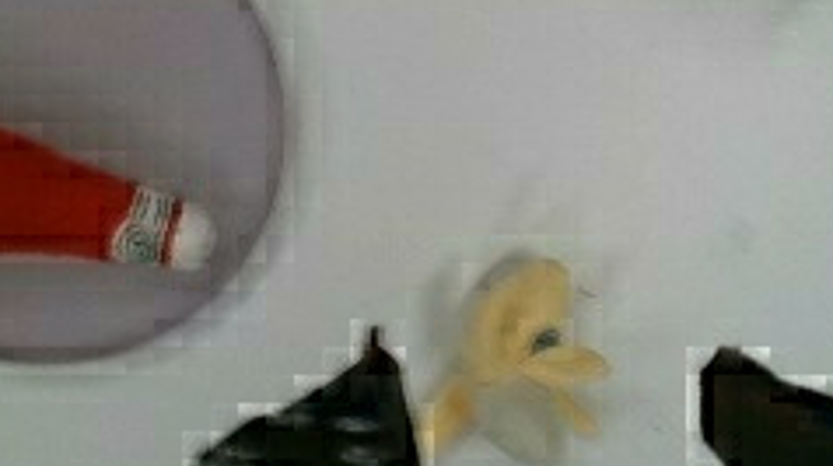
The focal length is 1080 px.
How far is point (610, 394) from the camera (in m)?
0.57
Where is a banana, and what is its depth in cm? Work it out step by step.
Position in the image: (523, 355)
Opposite edges: (497, 442), (569, 267)
Size in the image = sqrt((569 - 497)**2 + (442 - 267)**2) = 189 px
Actual size ~ 10.1 cm
Depth = focal length * actual size / size in the image = 1080 * 10.1 / 189 = 57.7 cm
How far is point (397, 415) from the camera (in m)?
0.13
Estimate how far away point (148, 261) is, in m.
0.54
